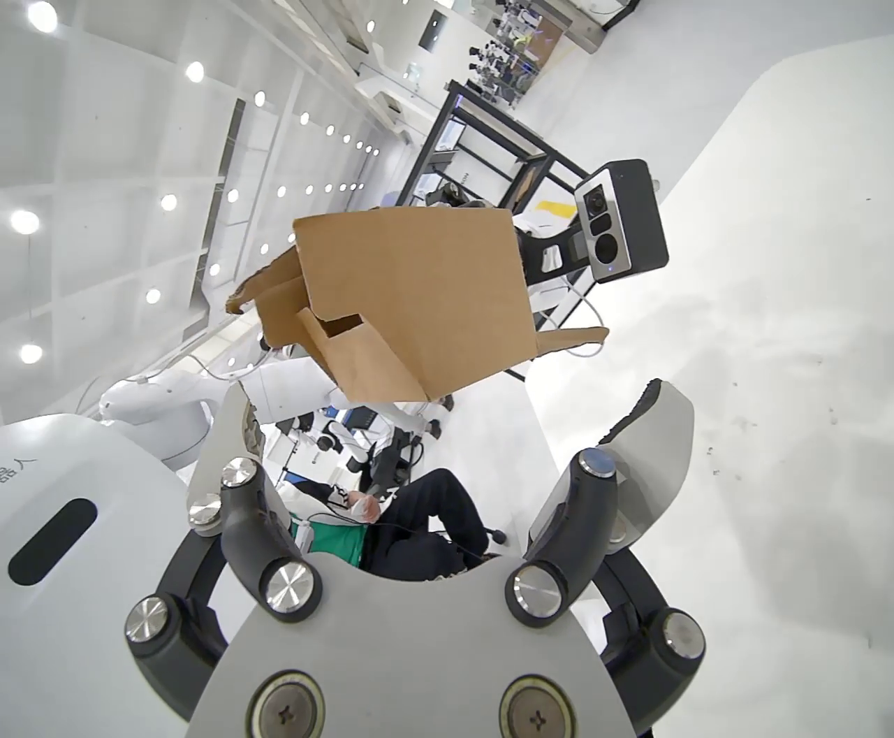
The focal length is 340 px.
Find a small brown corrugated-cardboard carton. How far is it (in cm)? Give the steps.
Location: (408, 303)
Edge pixels: (405, 207), (425, 399)
Apparent size = √((425 − 405)² + (399 − 207)²) = 193 px
Actual size ≈ 7.8 cm
Distance = focal length × actual size ÷ apparent size = 340 × 7.8 ÷ 193 = 13.7 cm
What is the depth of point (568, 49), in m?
3.915
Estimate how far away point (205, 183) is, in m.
3.710
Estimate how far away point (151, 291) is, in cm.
374.1
